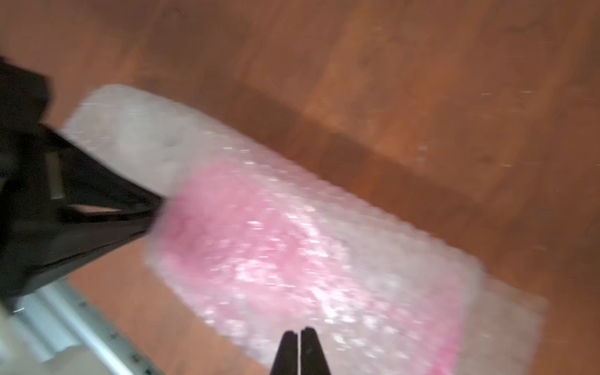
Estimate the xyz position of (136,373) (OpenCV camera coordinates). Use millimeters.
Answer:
(-147, 155, 268)

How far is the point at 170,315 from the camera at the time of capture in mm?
260

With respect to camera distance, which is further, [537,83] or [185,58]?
[185,58]

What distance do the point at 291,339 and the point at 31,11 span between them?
0.410 meters

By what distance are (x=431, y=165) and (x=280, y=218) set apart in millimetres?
117

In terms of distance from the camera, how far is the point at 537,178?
7.79 inches

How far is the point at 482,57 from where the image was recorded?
207 mm

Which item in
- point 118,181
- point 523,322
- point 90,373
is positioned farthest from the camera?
point 523,322

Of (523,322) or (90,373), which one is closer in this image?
(90,373)

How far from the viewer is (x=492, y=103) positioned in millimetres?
205

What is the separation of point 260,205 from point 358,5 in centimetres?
16.6

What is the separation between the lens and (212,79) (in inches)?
10.03

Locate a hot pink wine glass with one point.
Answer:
[259, 241]

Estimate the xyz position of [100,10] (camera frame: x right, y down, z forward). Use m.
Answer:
(-0.193, -0.161, 0.283)

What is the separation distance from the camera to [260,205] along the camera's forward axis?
19.2 cm

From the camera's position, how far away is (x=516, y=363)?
0.198 m

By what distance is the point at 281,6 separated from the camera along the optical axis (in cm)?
24.2

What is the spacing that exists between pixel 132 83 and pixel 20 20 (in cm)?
15.9
